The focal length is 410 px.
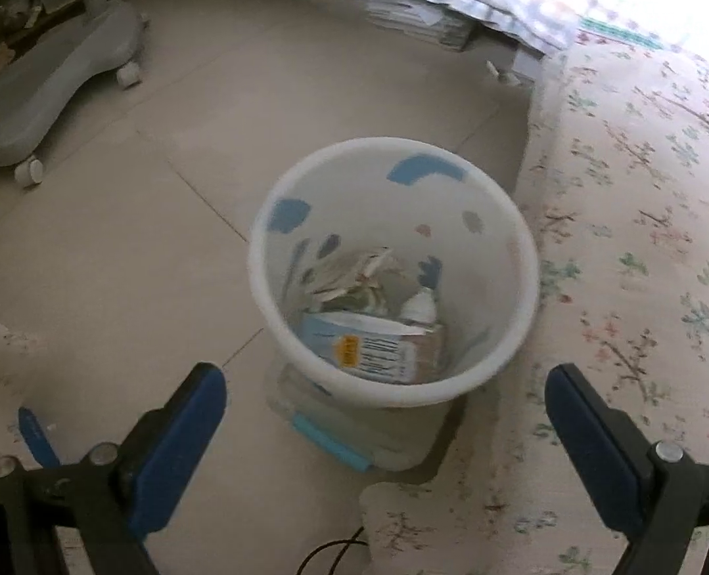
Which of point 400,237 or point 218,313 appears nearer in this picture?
point 400,237

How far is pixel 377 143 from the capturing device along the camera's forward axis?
0.28m

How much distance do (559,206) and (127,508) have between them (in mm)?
303

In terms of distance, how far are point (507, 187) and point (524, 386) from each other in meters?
0.53

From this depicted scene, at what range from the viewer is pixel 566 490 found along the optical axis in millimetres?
178

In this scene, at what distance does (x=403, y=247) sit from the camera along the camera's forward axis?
15.15 inches

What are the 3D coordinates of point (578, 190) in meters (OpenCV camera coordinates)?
(0.167, -0.071, 0.264)

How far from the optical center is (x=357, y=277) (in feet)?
1.18

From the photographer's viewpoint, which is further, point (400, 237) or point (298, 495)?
point (298, 495)

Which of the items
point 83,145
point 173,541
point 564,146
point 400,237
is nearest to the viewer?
point 564,146

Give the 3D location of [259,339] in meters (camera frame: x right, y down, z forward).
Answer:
(-0.129, 0.070, 0.534)

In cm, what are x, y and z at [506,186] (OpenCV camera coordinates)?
(26.8, -17.9, 66.6)

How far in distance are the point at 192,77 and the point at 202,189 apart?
1.128ft

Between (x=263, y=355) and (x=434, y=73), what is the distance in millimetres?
687

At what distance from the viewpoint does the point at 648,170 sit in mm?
274

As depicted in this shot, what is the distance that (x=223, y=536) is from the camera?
421 millimetres

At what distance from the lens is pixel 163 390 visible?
496 mm

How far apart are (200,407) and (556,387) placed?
0.309 feet

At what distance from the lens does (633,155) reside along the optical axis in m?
0.28

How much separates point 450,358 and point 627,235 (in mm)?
179

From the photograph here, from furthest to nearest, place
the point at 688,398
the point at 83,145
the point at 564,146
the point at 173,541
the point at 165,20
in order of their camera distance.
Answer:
the point at 165,20 → the point at 83,145 → the point at 173,541 → the point at 564,146 → the point at 688,398

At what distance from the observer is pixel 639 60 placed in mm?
311

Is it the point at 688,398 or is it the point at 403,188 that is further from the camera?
the point at 403,188
